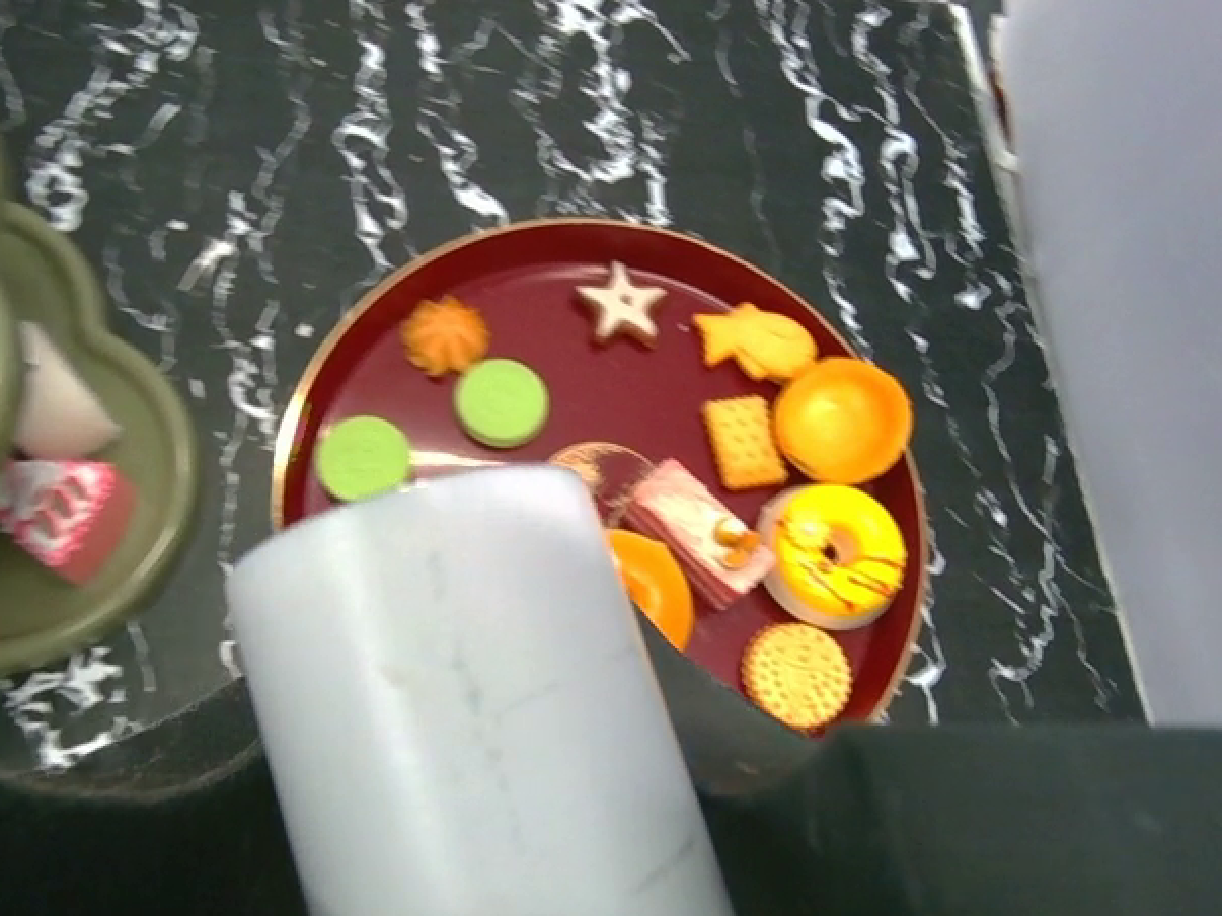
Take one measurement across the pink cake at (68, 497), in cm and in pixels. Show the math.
Actual span ≈ 4.4 cm
Endpoints: (27, 551), (95, 463)
Span in the image = √((95 - 27)² + (551 - 463)²) = 111 px
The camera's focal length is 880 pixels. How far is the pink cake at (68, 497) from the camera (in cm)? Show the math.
Depth = focal length × actual span / span in the image = 880 × 4.4 / 111 = 34.9 cm
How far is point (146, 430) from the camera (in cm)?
40.4
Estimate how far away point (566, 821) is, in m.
0.072
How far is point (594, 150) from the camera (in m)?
0.503
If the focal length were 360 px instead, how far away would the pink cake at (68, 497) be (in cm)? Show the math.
Depth = focal length × actual span / span in the image = 360 × 4.4 / 111 = 14.3 cm
